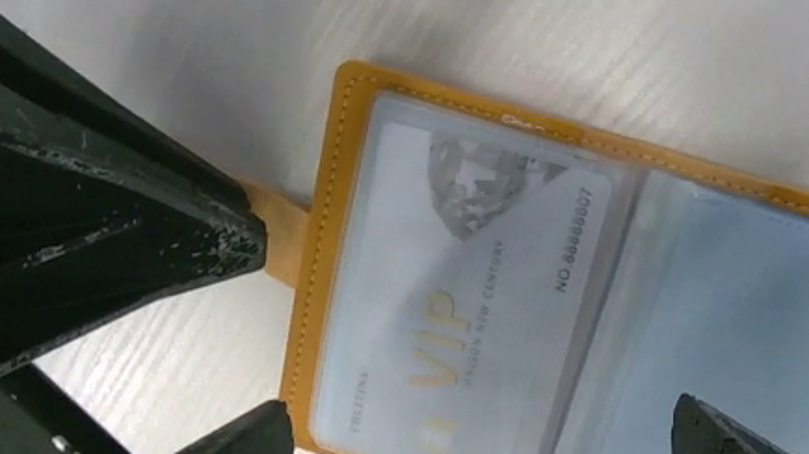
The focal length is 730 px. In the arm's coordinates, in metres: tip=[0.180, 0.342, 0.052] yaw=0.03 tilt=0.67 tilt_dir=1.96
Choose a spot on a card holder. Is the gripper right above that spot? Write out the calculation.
Card holder: pixel (525, 278)
Going straight down, the gripper lands at: (522, 366)
Error right in the picture ≈ 0.001 m
Error up in the picture ≈ 0.023 m
Picture right, in the arm's axes = (cos(yaw), sin(yaw)) = (cos(0.03), sin(0.03)) = (1.000, 0.030)
Picture up, in the arm's axes = (-sin(yaw), cos(yaw)) = (-0.030, 1.000)
Move = error right × picture right + error up × picture up = 0.001 × (1.000, 0.030) + 0.023 × (-0.030, 1.000) = (0.000, 0.023) m
New position = tip + move = (0.180, 0.342) + (0.000, 0.023) = (0.180, 0.365) m
Length of the move = √(0.000² + 0.023²) = 0.023 m
Lined up (within 0.02 m)? 0.023 ≥ 0.02, so no
